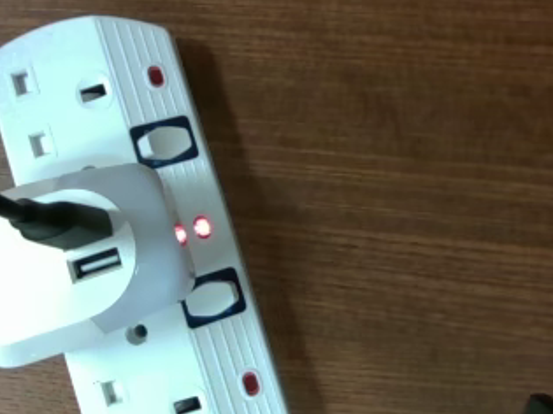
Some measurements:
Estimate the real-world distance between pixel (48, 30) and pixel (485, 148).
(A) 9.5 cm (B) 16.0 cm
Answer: (B) 16.0 cm
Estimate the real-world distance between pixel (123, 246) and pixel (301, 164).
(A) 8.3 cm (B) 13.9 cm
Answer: (A) 8.3 cm
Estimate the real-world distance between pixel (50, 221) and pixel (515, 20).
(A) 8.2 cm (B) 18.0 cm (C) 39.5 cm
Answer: (B) 18.0 cm
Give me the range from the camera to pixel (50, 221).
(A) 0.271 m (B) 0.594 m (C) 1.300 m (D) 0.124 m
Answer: (D) 0.124 m
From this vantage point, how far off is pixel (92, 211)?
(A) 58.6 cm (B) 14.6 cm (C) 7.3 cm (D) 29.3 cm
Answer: (B) 14.6 cm
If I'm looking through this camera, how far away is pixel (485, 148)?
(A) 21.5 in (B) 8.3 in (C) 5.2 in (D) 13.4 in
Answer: (B) 8.3 in
